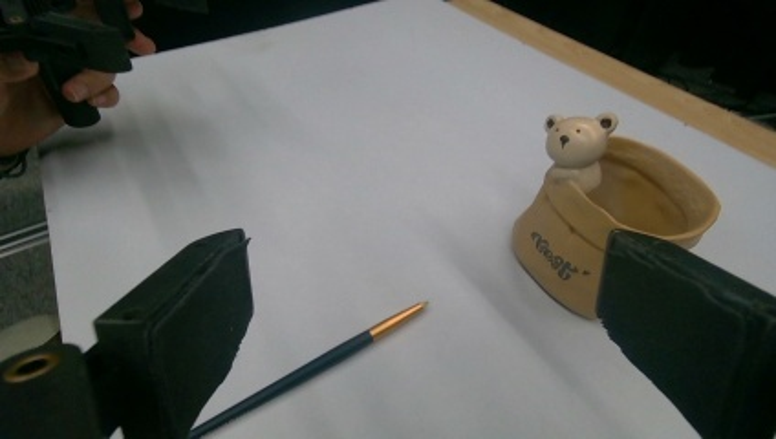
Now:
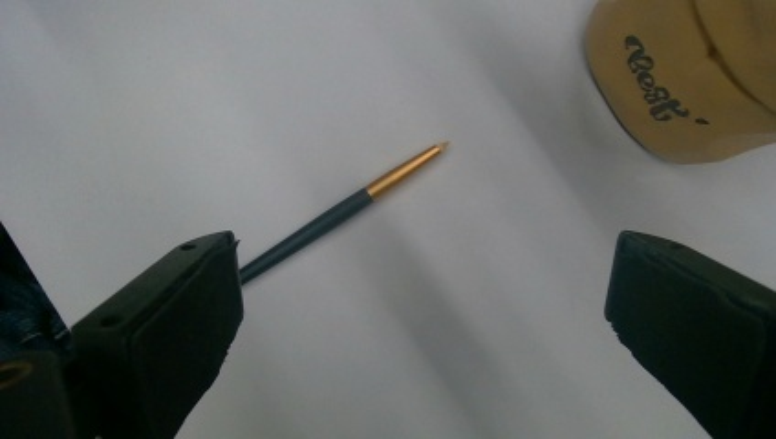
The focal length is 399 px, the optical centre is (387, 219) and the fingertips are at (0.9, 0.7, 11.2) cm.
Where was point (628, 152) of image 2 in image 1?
[557, 312]
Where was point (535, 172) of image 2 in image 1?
[493, 325]
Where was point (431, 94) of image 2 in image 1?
[414, 273]
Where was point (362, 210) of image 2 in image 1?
[363, 349]
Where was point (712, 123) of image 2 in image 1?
[591, 272]
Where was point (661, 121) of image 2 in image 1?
[566, 280]
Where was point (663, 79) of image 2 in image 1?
[556, 251]
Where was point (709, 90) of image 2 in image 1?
[580, 251]
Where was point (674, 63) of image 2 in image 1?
[558, 240]
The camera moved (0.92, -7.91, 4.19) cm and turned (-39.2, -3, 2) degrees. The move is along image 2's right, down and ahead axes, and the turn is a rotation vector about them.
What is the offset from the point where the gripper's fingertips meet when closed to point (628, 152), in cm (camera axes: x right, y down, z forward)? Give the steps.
Same point in image 1: (557, 312)
Lens distortion: small
With the camera's turn undone = (557, 312) rotated by (39.2, 3, -2) degrees = (598, 15)
Disparity in y = 15 − 152 = -137 px
Pixels from centre = 15 − 219 = -204 px
Depth = (focal length × move down − pixels from centre × move ahead) / disparity = (399 × (-7.91) − (-204) × 4.19) / (-137) = (-3156.09 − (-854.76)) / (-137) = -2301.33 / (-137) = 16.8 cm
Right of the camera ≈ 10.3 cm
Down from the camera ≈ -2.8 cm
From the fingertips = (right, down, depth) − fingertips = (10.3, -2.8, 16.8) − (0.9, 0.7, 11.2) = (9.4, -3.5, 5.6) cm
Would closing now pinch that exact spot? no
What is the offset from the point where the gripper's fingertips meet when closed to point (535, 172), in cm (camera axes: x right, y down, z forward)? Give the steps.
Same point in image 1: (493, 325)
Lens distortion: small
With the camera's turn undone = (493, 325) rotated by (39.2, 3, -2) degrees = (523, 33)
Disparity in y = 33 − 172 = -139 px
Pixels from centre = 33 − 219 = -186 px
Depth = (focal length × move down − pixels from centre × move ahead) / disparity = (399 × (-7.91) − (-186) × 4.19) / (-139) = (-3156.09 − (-779.34)) / (-139) = -2376.75 / (-139) = 17.1 cm
Right of the camera = (x − centre x) × depth / focal length = (535 − 387) × 17.1 / 399 = 6.3 cm
Down from the camera = (y − centre y) × depth / focal length = (172 − 219) × 17.1 / 399 = -2.0 cm
From the fingertips = (right, down, depth) − fingertips = (6.3, -2.0, 17.1) − (0.9, 0.7, 11.2) = (5.4, -2.7, 5.9) cm
Would closing now pinch that exact spot? no
